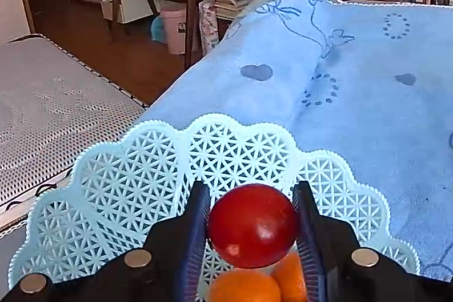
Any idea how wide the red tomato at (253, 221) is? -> approx. 0.028 m
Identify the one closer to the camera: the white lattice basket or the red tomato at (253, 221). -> the red tomato
